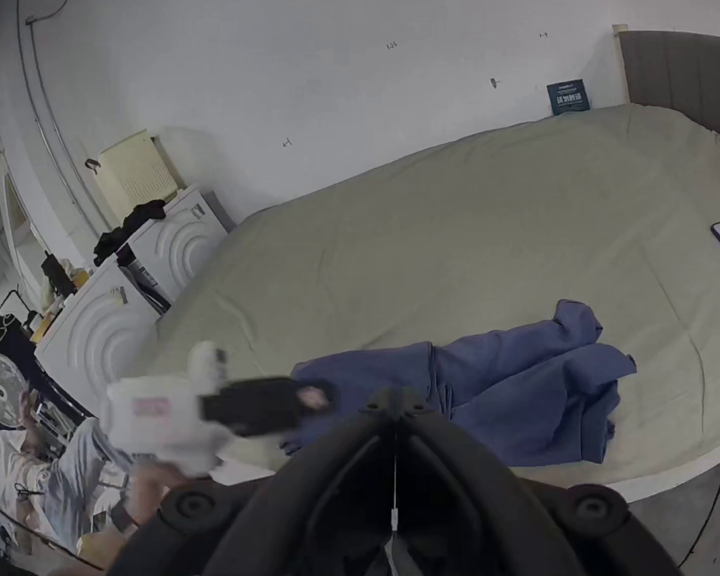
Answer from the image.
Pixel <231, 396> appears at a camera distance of 0.226 m.
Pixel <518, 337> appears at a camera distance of 0.257 m.
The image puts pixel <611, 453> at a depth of 0.172 m.
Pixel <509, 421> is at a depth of 0.216 m.
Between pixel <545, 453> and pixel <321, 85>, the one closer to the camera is pixel <545, 453>.
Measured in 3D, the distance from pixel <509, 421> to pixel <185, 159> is 1.927 m.
